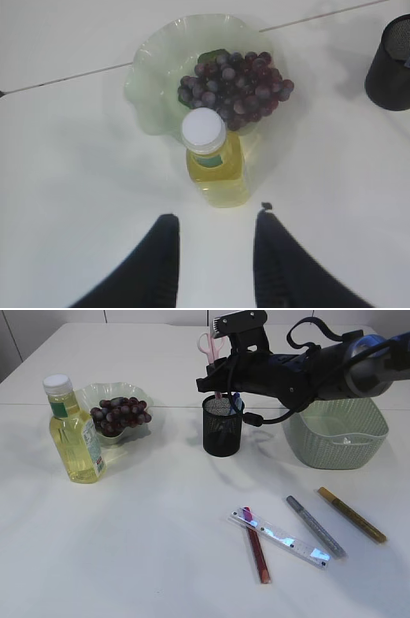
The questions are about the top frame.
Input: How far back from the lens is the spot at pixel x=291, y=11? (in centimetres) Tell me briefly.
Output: Measured from the camera, the spot at pixel x=291, y=11 is 62.3 centimetres away.
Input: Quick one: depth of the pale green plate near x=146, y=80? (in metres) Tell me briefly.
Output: The range from the camera to the pale green plate near x=146, y=80 is 0.587 metres.
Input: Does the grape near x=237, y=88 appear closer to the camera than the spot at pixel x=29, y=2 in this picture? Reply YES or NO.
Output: YES
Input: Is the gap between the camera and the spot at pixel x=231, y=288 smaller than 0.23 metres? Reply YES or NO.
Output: NO
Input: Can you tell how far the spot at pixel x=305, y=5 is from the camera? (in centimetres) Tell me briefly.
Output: The depth of the spot at pixel x=305, y=5 is 62.2 centimetres.
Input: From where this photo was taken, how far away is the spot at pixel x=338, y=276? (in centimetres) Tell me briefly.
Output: The camera is separated from the spot at pixel x=338, y=276 by 47.5 centimetres.
